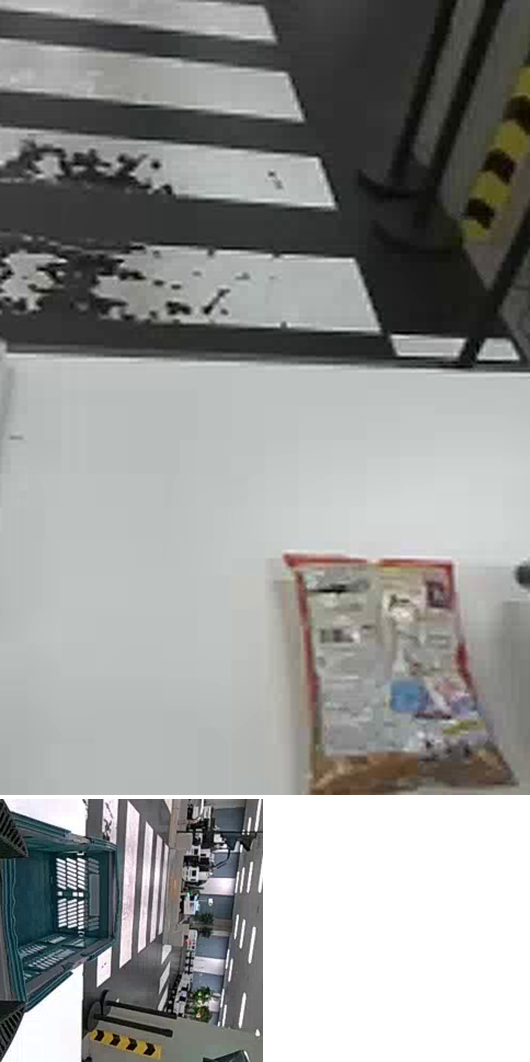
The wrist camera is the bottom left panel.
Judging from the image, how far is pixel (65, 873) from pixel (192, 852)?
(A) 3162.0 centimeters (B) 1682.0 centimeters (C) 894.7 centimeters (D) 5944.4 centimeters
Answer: C
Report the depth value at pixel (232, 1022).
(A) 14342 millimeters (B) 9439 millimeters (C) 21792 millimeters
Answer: B
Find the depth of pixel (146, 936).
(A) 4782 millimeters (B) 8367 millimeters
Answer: A
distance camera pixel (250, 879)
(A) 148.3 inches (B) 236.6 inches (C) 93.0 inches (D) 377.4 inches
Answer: D
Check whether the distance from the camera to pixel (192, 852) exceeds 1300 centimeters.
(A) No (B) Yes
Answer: A
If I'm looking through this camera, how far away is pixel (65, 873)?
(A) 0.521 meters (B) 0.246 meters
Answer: A
